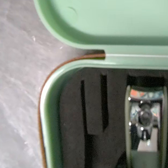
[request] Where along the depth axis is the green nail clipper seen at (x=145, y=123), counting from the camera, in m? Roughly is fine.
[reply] Maybe 0.07 m.
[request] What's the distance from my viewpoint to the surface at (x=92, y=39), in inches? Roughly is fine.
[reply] 3 in.
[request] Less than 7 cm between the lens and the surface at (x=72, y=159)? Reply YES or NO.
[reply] NO
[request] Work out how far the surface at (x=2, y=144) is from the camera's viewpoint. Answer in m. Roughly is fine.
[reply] I'd say 0.14 m.
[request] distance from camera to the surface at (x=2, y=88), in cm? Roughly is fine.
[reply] 13 cm or so.
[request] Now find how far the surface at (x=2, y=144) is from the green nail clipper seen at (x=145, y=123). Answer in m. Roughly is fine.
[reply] It comes to 0.10 m.
